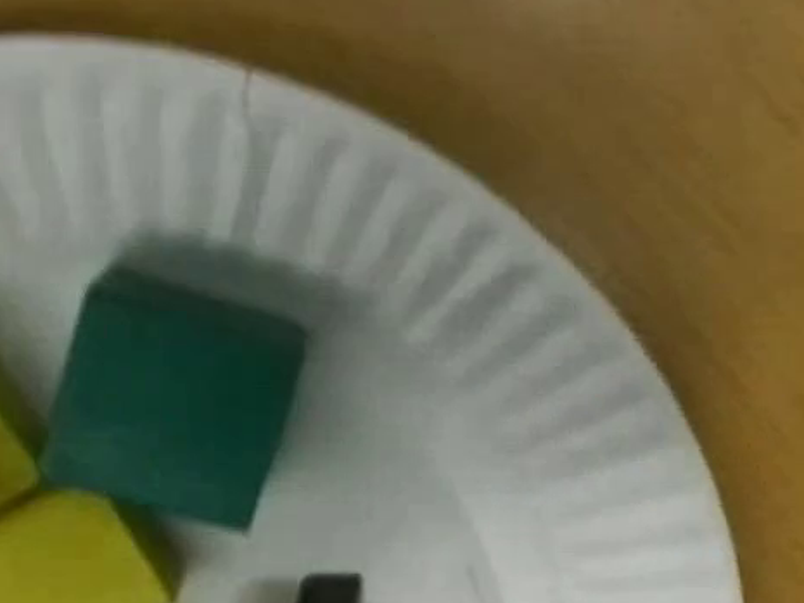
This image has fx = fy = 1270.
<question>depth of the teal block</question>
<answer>around 19 centimeters</answer>
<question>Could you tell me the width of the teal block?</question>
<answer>around 3 centimeters</answer>
